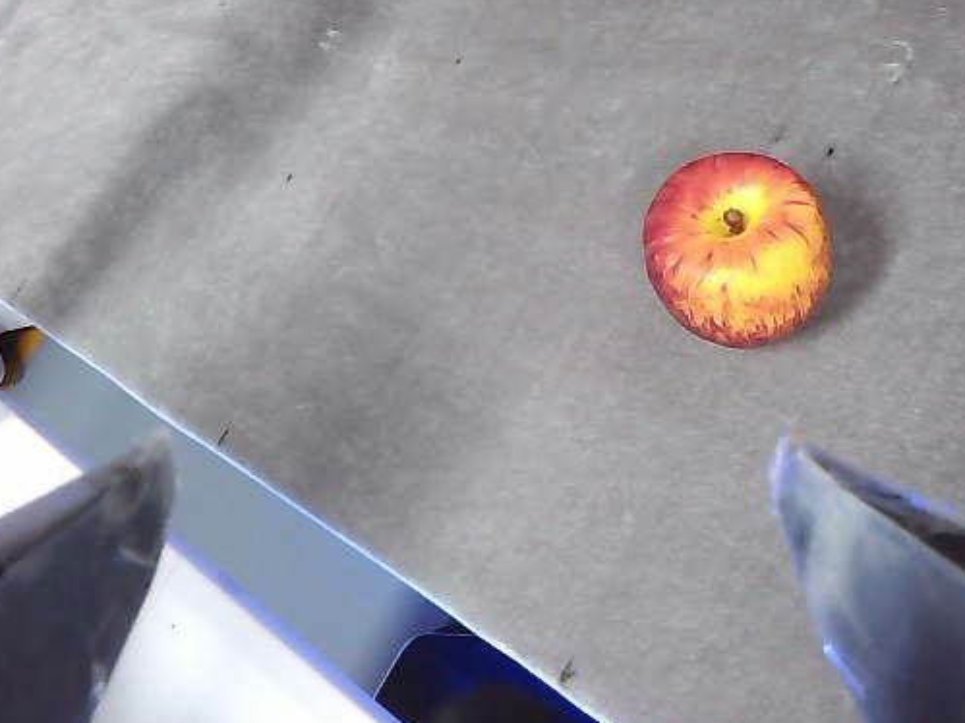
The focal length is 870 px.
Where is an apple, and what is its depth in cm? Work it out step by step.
Position in the image: (739, 246)
Edge pixels: (736, 153), (736, 347)
Size in pixels = 347 - 153 = 194 px
True size ~ 7.5 cm
Distance from the camera = focal length * true size / size in pixels = 870 * 7.5 / 194 = 33.6 cm
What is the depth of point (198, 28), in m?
0.62
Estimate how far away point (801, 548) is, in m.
0.12
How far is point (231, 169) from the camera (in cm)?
54.3
